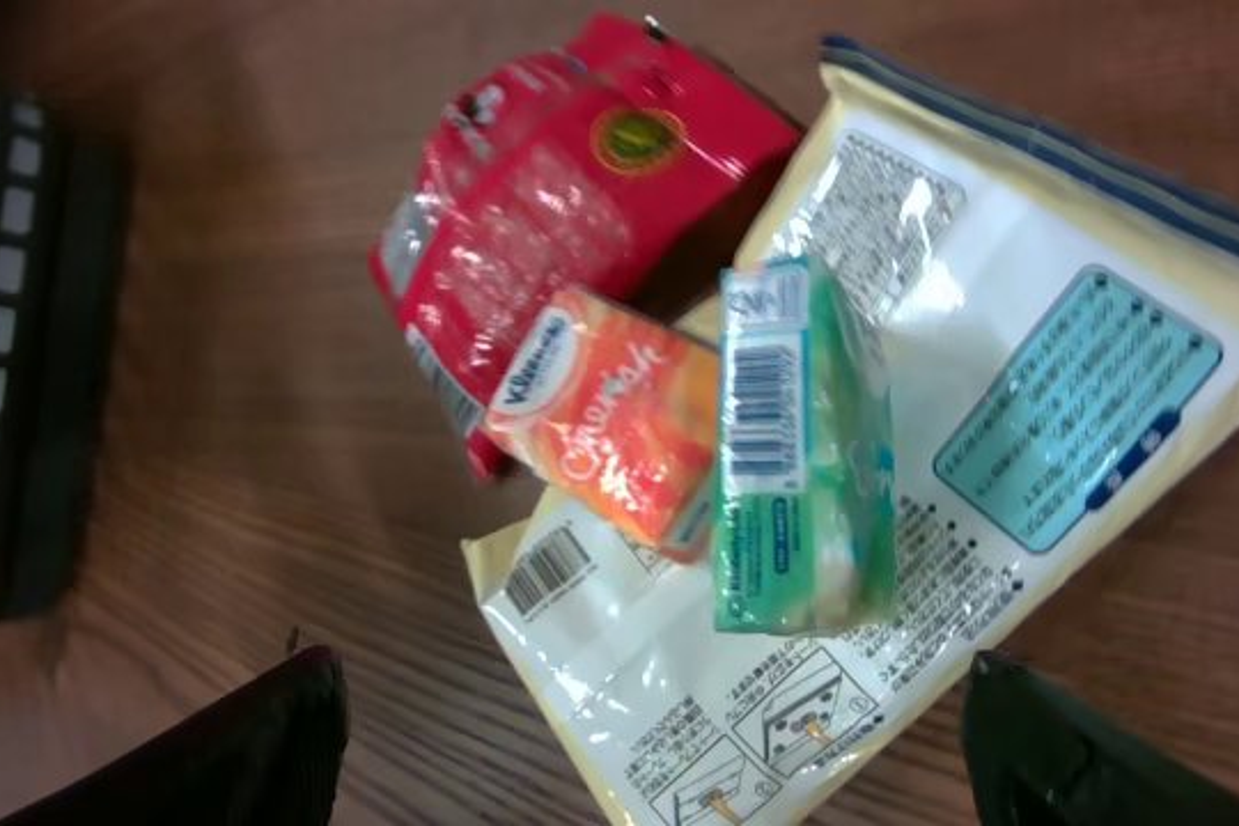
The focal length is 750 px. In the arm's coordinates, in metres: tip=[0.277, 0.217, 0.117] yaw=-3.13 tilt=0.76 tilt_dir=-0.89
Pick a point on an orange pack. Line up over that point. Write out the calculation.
Orange pack: at (602, 411)
Spot straight below the gripper: (790, 633)
Error right in the image ≈ -0.062 m
Error up in the image ≈ 0.049 m
Image right, in the arm's axes = (cos(yaw), sin(yaw)) = (cos(-3.13), sin(-3.13)) = (-1.000, -0.012)
Image up, in the arm's axes = (-sin(yaw), cos(yaw)) = (0.012, -1.000)
Move = error right × image right + error up × image up = -0.062 × (-1.000, -0.012) + 0.049 × (0.012, -1.000) = (0.063, -0.048) m
Goal = tip + move = (0.277, 0.217) + (0.063, -0.048) = (0.340, 0.169) m
Distance to move = √(0.063² + (-0.048)²) = 0.079 m
Lined up already (within 0.02 m)? 0.079 ≥ 0.02, so no
